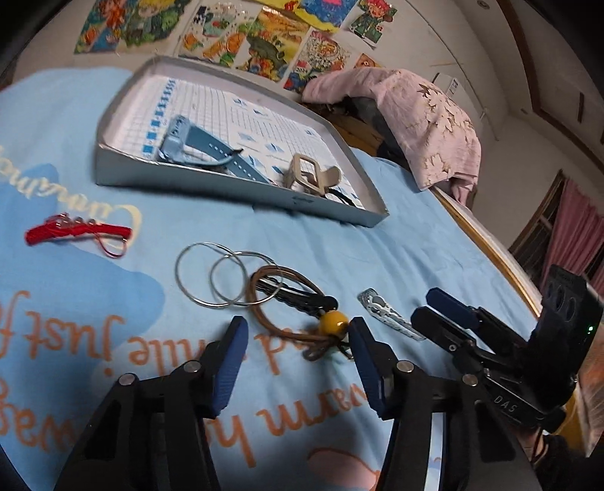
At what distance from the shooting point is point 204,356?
80mm

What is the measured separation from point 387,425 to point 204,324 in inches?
4.32

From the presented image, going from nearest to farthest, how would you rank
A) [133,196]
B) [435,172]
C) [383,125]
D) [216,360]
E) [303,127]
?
[216,360]
[133,196]
[303,127]
[435,172]
[383,125]

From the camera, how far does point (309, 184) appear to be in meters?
0.219

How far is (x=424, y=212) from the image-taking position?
1.359 feet

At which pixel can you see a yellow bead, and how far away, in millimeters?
(333, 321), 123 millimeters

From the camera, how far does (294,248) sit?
0.610 ft

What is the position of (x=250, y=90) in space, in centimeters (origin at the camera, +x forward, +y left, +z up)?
(29.8, 7.9, 28.3)

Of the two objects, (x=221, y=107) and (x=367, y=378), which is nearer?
(x=367, y=378)

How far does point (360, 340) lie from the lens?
98mm

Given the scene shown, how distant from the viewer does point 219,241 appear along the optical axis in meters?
0.149

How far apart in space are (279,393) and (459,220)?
610 mm

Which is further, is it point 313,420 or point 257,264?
point 257,264

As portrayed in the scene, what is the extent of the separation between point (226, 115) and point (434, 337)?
0.320 m

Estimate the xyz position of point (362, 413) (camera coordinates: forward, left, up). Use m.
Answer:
(0.099, -0.033, -0.078)

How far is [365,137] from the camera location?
2.474ft

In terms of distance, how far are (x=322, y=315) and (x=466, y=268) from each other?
29.9 centimetres

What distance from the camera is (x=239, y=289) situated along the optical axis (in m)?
0.130
